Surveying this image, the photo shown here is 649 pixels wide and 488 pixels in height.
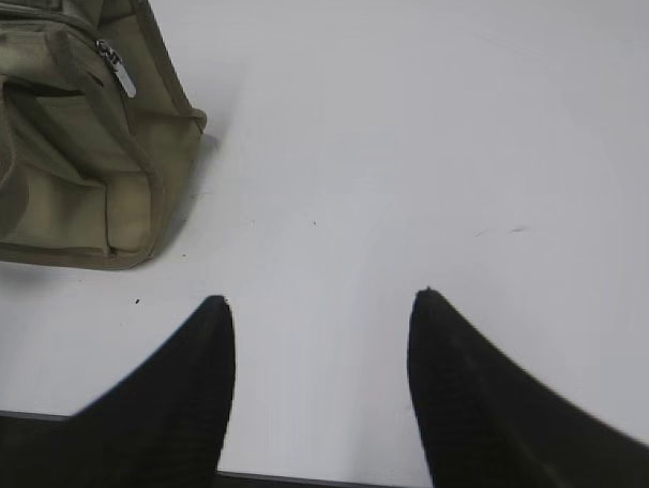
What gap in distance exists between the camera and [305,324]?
366 mm

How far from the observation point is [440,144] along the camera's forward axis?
1.464 ft

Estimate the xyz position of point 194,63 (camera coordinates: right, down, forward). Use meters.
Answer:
(-0.128, -0.177, 0.514)

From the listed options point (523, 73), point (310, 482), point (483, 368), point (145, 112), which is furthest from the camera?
point (523, 73)

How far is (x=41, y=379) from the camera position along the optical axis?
1.163 feet

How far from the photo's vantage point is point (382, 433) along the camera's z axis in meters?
0.33

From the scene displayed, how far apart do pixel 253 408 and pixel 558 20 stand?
1.531ft

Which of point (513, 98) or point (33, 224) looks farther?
point (513, 98)

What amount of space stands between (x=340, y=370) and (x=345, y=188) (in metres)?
0.15

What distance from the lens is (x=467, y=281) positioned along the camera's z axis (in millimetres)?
377

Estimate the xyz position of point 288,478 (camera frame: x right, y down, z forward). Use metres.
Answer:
(-0.021, 0.137, 0.315)

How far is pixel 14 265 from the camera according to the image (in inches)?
15.93

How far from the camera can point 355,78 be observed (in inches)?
19.40

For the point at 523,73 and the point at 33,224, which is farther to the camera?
the point at 523,73

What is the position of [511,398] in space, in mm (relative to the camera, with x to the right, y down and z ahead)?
(27, 22, 78)

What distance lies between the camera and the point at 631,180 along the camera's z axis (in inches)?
16.29

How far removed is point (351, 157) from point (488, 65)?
6.65 inches

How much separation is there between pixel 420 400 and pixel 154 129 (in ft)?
1.13

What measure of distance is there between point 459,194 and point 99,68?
27.1 cm

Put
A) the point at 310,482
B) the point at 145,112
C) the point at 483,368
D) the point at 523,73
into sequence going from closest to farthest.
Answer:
1. the point at 483,368
2. the point at 310,482
3. the point at 145,112
4. the point at 523,73

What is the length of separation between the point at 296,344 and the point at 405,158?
0.18 m

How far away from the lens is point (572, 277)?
374 millimetres

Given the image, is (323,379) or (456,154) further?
(456,154)
